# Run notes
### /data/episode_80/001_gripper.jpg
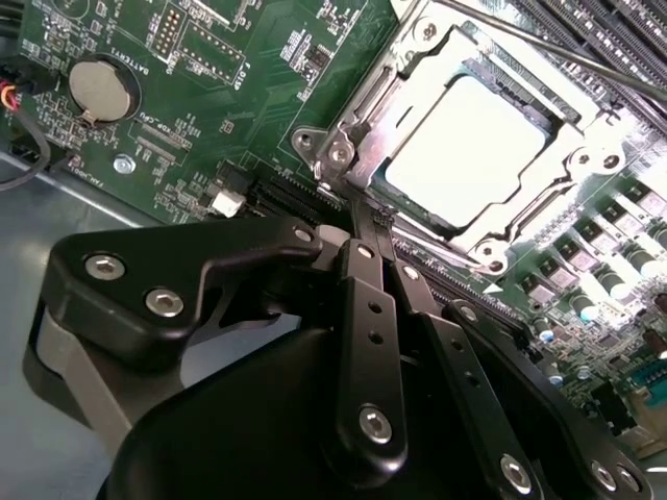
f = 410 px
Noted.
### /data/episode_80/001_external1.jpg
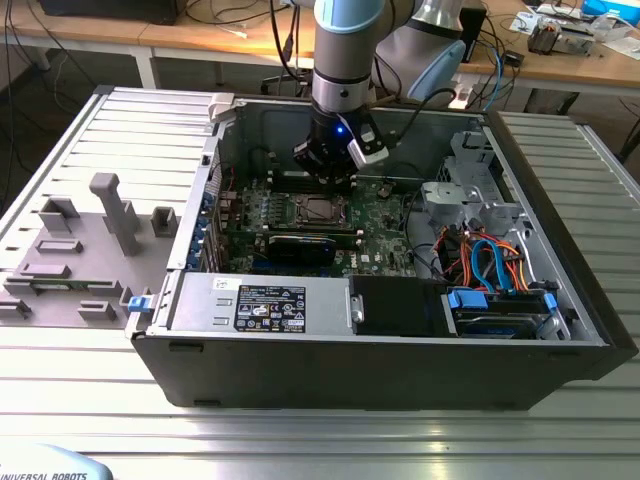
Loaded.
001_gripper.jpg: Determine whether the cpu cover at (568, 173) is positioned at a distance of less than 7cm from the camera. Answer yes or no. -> no
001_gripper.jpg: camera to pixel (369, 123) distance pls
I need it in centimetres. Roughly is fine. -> about 14cm
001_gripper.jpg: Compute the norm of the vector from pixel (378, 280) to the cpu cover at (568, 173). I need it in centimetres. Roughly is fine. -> about 9cm
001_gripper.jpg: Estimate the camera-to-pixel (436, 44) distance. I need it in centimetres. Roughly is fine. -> about 12cm
